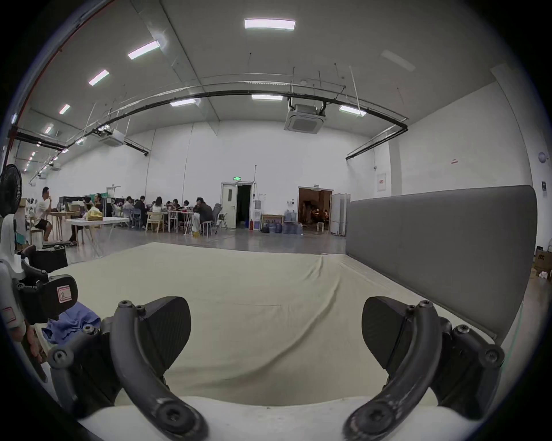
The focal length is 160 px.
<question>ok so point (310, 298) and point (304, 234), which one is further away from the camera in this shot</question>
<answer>point (304, 234)</answer>
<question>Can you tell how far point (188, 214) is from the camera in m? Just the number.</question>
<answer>4.9</answer>
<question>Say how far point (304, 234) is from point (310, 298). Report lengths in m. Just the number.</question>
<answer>6.0</answer>
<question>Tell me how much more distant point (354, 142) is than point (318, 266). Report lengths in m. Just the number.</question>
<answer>5.8</answer>
